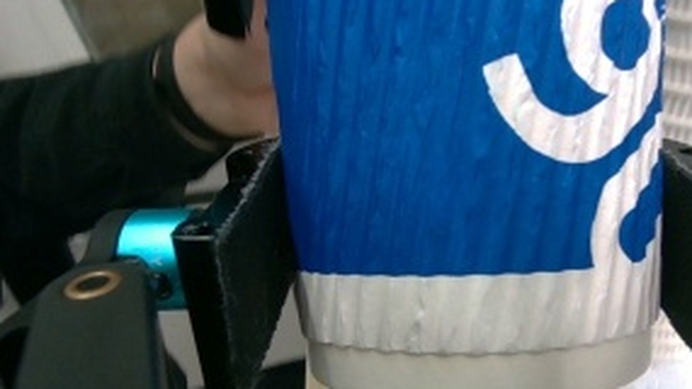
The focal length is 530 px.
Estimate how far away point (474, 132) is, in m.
0.076
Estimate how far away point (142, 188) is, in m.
0.314
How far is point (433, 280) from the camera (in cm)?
8.2
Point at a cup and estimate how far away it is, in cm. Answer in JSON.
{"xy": [467, 23], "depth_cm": 7.3}
